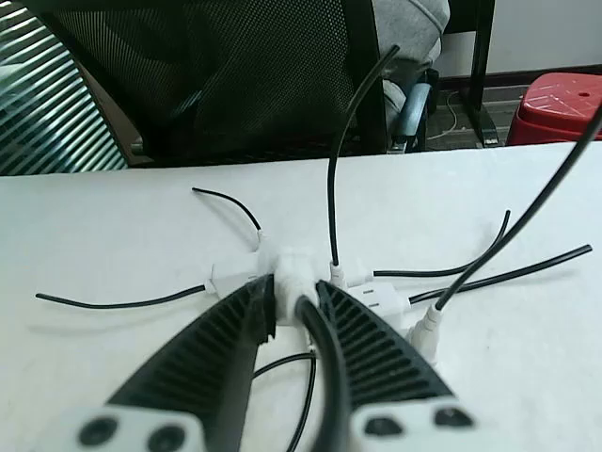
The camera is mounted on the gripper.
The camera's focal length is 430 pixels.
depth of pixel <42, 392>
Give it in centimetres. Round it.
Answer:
30 cm
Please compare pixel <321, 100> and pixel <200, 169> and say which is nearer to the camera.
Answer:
Pixel <200, 169>
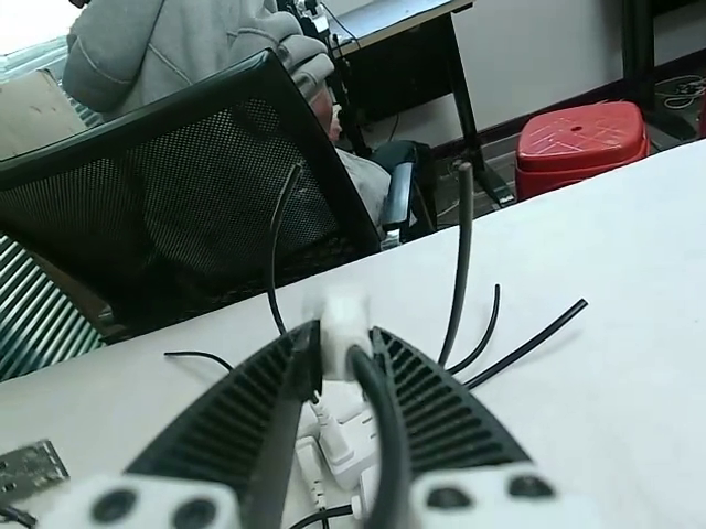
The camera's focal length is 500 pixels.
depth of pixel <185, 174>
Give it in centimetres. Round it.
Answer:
54 cm
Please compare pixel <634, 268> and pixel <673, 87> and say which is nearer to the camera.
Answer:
Pixel <634, 268>
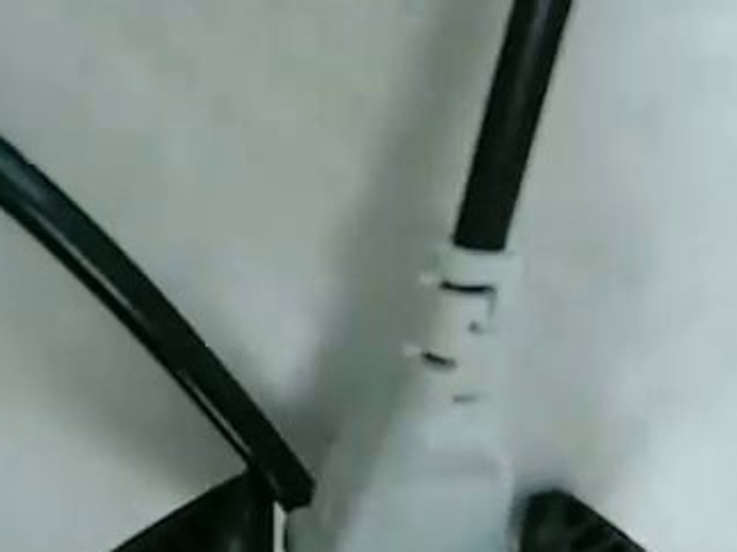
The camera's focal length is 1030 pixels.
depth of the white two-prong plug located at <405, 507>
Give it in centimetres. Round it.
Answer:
11 cm
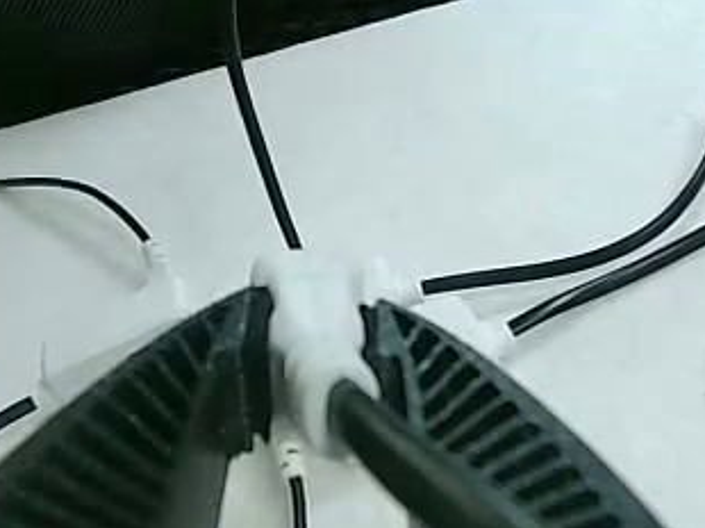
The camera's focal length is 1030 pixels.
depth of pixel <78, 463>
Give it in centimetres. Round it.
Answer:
10 cm
